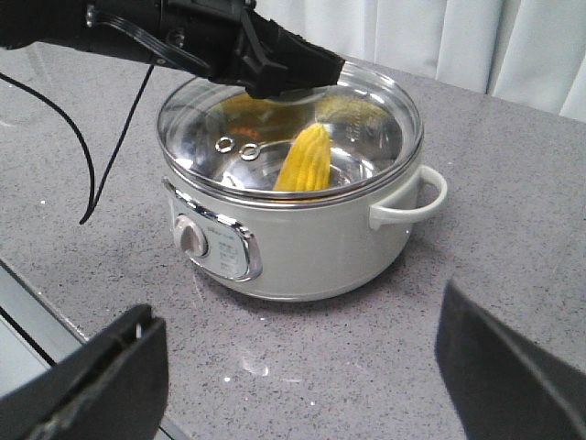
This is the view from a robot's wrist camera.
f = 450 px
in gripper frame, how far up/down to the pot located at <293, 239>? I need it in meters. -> You'd move 0.074 m down.
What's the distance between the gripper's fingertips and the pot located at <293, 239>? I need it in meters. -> 0.233 m in a straight line.
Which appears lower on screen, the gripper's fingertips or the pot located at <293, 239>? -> In the frame, the gripper's fingertips appear lower than the pot located at <293, 239>.
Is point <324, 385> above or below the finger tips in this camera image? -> In the camera image, point <324, 385> is below the finger tips.
